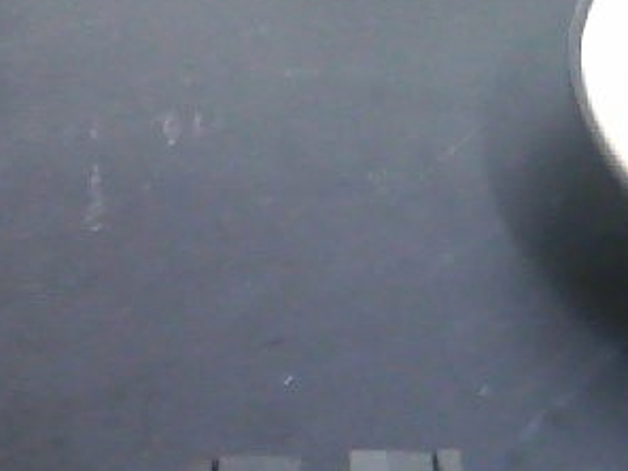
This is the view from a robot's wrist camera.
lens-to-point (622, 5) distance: 15.4 inches
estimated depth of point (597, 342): 14.2 inches
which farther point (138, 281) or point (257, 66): point (257, 66)
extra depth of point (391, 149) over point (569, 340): 2.4 inches
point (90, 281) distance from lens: 15.0 inches
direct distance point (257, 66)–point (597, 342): 7.5 inches
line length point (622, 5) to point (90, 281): 8.7 inches
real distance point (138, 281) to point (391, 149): 4.5 inches
